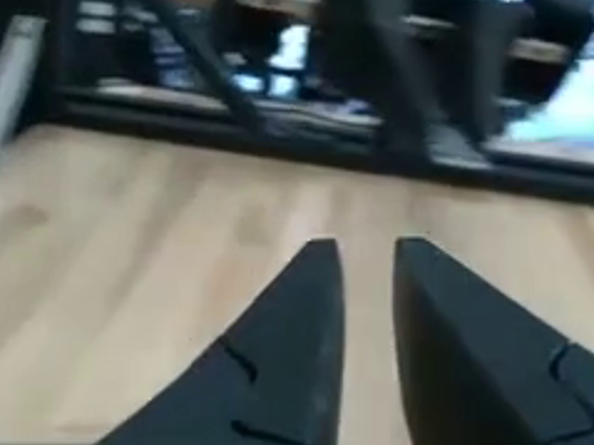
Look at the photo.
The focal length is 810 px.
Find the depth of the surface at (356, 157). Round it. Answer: 0.77 m
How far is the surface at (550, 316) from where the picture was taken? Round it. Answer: 0.57 m
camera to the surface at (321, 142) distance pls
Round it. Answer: 0.78 m
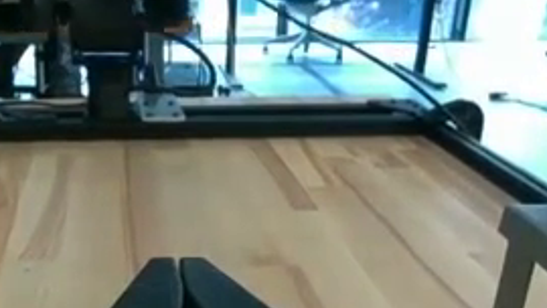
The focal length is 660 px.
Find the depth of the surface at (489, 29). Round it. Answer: 4.42 m
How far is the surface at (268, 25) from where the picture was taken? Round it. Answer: 4.02 m
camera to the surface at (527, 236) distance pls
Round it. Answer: 0.26 m
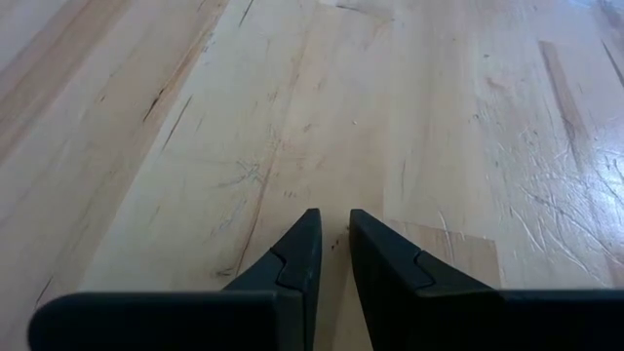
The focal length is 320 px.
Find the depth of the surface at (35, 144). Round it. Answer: 0.11 m
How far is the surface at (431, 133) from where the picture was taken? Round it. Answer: 0.14 m
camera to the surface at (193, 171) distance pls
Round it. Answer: 0.12 m
